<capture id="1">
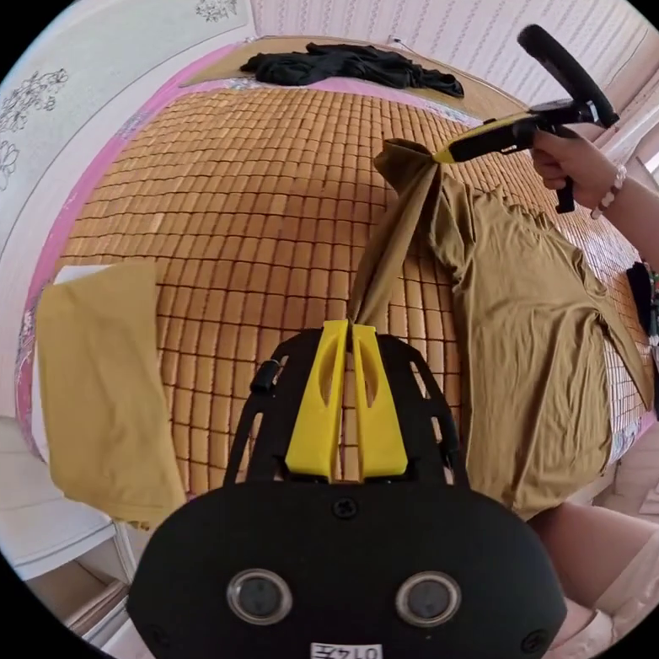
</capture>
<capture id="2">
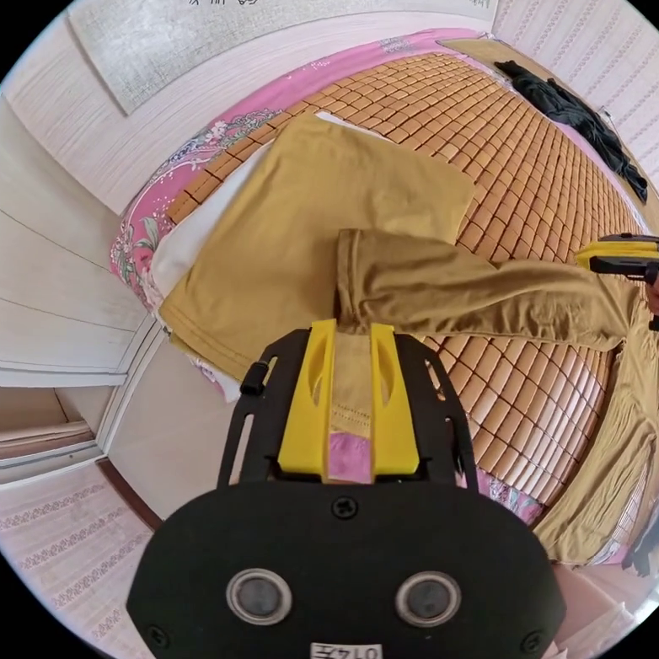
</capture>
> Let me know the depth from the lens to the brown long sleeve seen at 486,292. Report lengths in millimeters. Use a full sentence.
The picture puts the brown long sleeve seen at 486,292 at a depth of 275 mm.
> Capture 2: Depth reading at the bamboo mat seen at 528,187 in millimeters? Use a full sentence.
The z-distance from the camera to the bamboo mat seen at 528,187 is 319 mm.
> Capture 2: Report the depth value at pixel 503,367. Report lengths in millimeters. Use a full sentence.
The z-distance from the camera to pixel 503,367 is 274 mm.
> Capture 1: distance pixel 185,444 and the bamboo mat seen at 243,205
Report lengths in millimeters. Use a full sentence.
Between pixel 185,444 and the bamboo mat seen at 243,205, the distance is 390 mm.
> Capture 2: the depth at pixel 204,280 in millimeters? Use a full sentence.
Pixel 204,280 sits 262 mm from the camera.
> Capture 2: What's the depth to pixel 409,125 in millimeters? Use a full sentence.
The depth of pixel 409,125 is 332 mm.
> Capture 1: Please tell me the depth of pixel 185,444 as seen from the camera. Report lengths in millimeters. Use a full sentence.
Pixel 185,444 appears at a camera distance of 275 mm.
